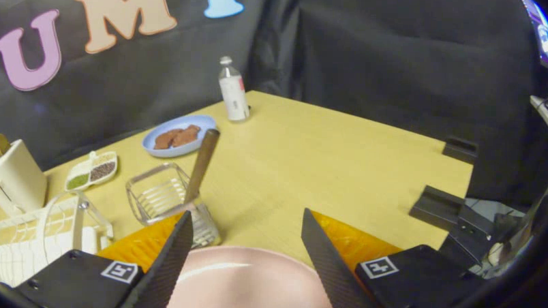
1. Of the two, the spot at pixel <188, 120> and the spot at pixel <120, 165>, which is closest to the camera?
the spot at pixel <120, 165>
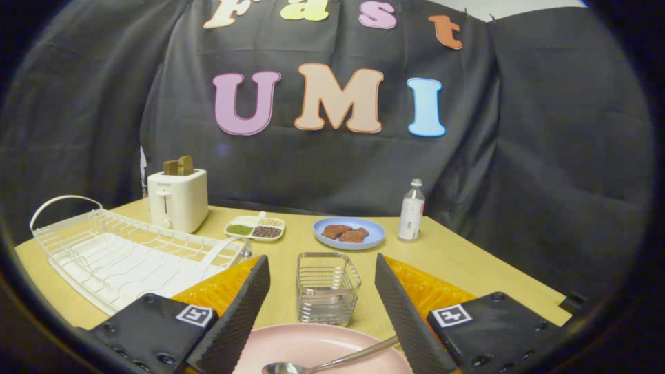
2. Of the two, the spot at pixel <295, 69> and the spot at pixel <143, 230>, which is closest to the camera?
the spot at pixel <143, 230>
